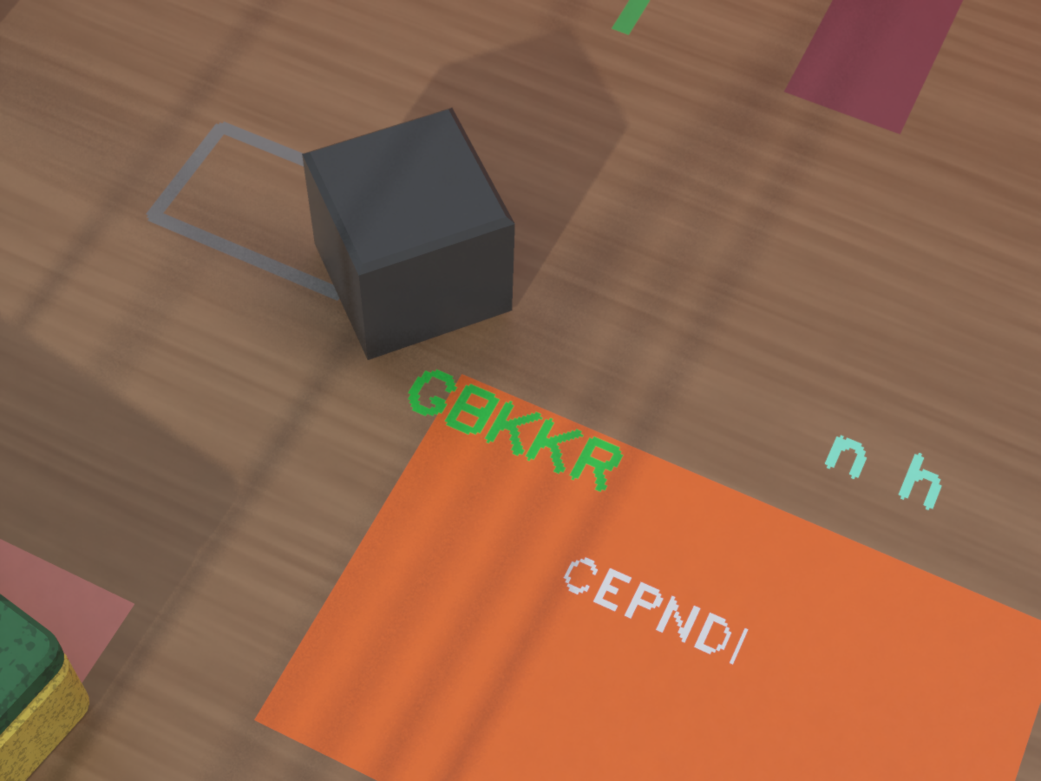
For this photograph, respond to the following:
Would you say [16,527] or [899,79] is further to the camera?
[899,79]

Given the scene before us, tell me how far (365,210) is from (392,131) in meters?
0.018

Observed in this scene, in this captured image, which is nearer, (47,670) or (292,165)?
(47,670)

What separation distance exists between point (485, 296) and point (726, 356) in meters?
0.045

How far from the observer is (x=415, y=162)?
272 millimetres

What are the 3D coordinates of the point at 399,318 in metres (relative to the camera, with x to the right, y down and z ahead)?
(-0.021, -0.013, 0.276)

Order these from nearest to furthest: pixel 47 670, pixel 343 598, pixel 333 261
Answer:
pixel 47 670 < pixel 343 598 < pixel 333 261

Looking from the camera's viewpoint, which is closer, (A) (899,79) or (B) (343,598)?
(B) (343,598)

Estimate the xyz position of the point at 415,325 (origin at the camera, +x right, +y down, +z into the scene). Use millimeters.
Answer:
(-18, -11, 280)

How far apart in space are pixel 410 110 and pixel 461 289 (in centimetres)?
5.5

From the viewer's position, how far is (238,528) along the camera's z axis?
26.6 centimetres

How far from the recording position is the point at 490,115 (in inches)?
12.39

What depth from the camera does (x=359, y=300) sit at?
0.269 m

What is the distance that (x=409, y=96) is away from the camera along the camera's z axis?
0.317 metres

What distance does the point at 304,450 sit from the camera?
0.274m

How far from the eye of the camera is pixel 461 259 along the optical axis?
0.883ft

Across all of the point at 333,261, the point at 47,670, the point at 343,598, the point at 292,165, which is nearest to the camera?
the point at 47,670

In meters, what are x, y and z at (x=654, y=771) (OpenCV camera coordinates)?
(0.021, 0.059, 0.246)

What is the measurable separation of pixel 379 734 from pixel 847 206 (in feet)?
0.442

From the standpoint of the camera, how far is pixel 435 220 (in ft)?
0.871

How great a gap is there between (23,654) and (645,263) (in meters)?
0.132

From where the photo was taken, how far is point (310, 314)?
0.947 ft

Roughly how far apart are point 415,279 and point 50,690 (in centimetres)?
8.8
